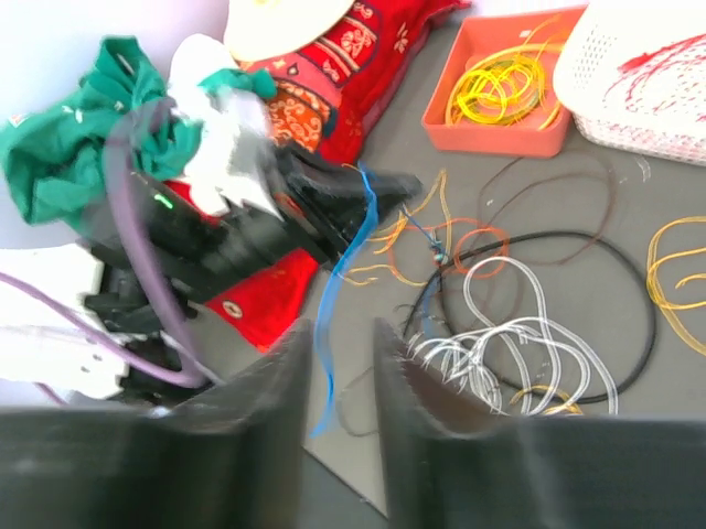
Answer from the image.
(1) From the camera's point of view, is point [363, 28] more than 200 centimetres away? True or false?
Solution: false
(2) Would you say point [65, 305] is behind point [451, 323], depth-wise, from the camera's view? True or false?
Solution: false
(3) More than 100 centimetres between the camera and point [137, 397]? True or false?
Solution: false
(4) Quick one: depth of point [483, 252]? In cm, please. Tell me briefly.
Solution: 55.6 centimetres from the camera.
(5) depth from camera for point [352, 422]
In cm, please. Tell me briefly.
Solution: 54.1 centimetres or so.
